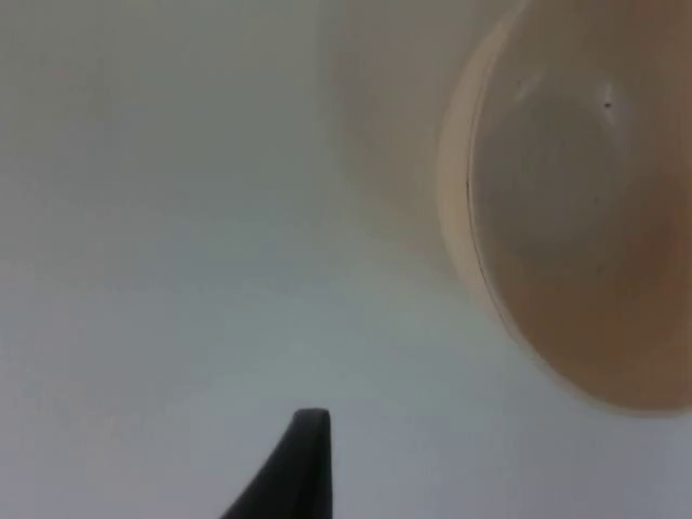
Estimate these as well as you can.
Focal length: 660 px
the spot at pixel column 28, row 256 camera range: 20.0 centimetres
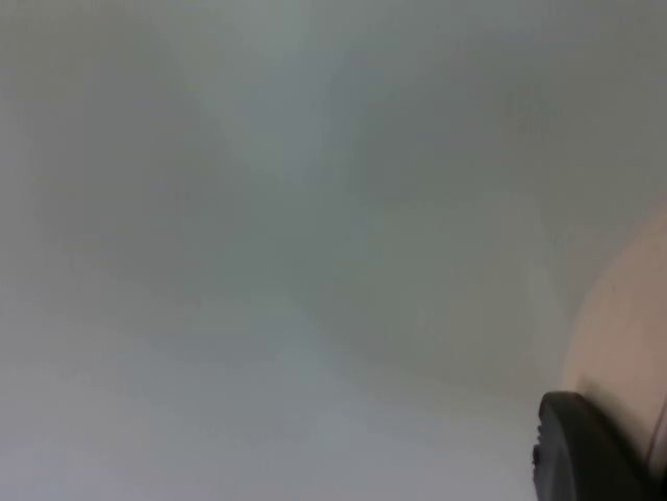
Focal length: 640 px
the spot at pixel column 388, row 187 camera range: 20.7 centimetres
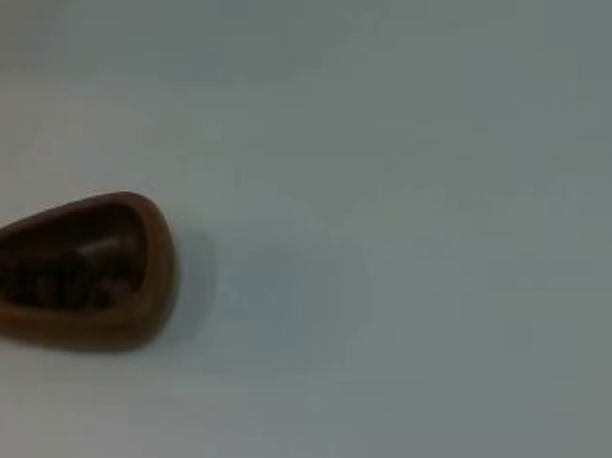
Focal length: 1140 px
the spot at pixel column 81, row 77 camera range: 60.5 centimetres
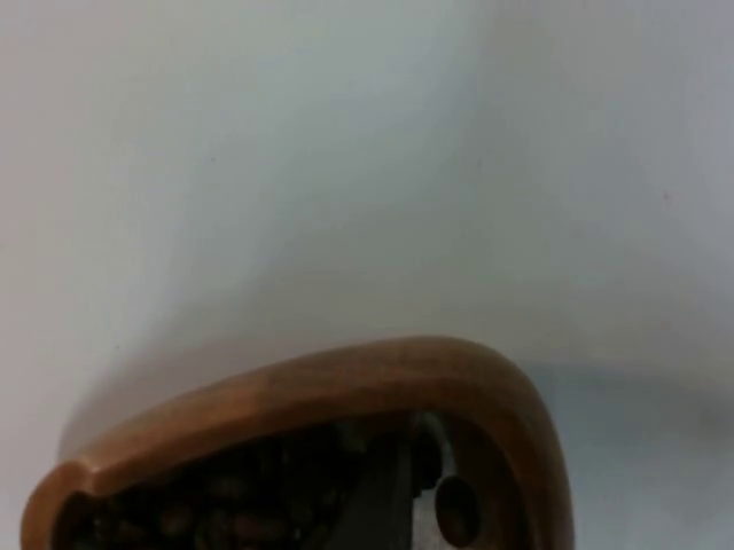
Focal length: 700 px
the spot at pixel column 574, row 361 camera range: 13.5 centimetres
